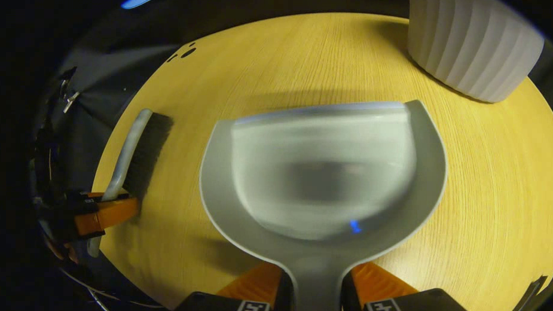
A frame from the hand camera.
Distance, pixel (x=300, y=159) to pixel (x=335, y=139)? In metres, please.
0.037
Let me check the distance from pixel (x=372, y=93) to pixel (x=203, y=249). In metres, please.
0.292
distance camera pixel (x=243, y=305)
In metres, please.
0.055
